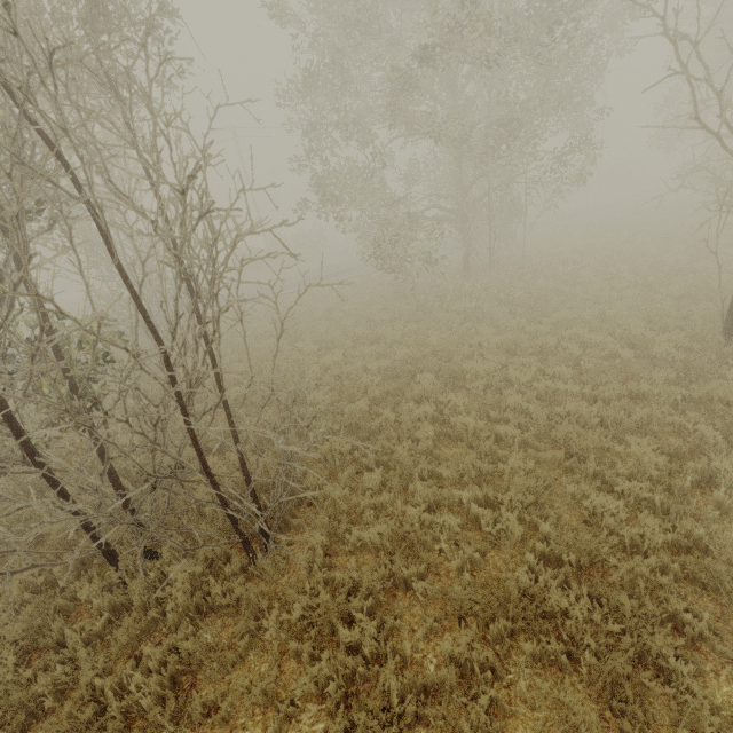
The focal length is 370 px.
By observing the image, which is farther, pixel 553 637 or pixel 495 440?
pixel 495 440

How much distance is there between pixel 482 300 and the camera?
13.2 meters

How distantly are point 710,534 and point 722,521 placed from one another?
1.48 feet

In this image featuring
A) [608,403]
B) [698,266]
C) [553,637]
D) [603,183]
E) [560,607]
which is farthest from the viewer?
[603,183]

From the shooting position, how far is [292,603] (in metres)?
4.64

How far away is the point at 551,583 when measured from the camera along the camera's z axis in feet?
13.7

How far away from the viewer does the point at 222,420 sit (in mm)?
8797

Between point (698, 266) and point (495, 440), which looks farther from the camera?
point (698, 266)

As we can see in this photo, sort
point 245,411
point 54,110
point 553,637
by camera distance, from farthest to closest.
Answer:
point 245,411 → point 54,110 → point 553,637

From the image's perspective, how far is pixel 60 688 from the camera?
4344 mm

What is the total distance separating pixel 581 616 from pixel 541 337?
7506 mm

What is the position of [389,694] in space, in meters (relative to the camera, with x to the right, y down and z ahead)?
(0.24, 3.32, 3.71)

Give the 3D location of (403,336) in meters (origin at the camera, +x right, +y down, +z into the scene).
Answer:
(1.27, -1.04, 12.52)

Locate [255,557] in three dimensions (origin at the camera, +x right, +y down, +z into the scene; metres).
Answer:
(-1.62, 2.79, 5.36)

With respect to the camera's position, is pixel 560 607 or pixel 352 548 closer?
pixel 560 607

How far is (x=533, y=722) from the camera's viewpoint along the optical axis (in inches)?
134

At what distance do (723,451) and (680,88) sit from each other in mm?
27353

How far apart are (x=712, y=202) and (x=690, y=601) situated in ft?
37.5

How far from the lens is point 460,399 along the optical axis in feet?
24.7

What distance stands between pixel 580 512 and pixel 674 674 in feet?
6.92

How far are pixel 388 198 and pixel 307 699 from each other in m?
19.3

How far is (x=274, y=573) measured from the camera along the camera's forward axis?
16.1 feet
